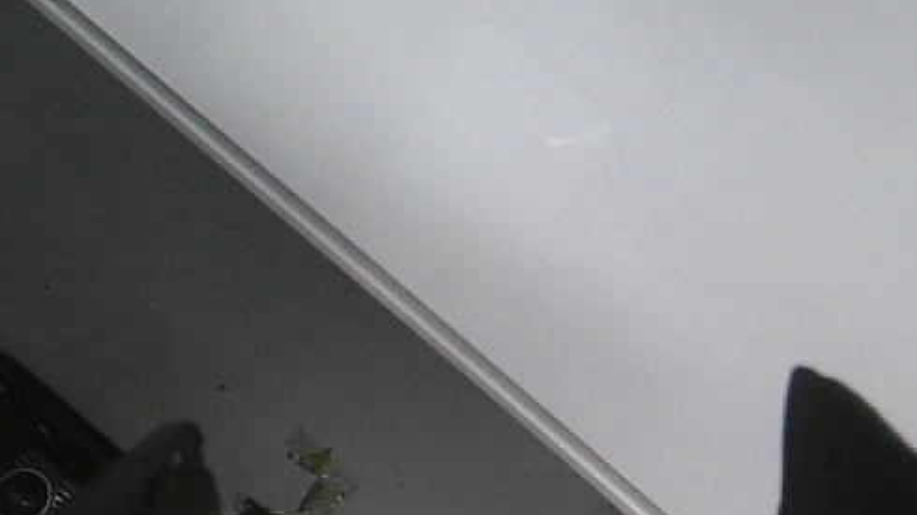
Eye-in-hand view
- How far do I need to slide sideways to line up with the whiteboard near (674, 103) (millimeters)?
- Close to 63 millimeters right.
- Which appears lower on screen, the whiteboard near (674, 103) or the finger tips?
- The finger tips are lower in the picture.
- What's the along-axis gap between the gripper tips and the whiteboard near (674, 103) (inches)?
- Approximately 9.1 inches.
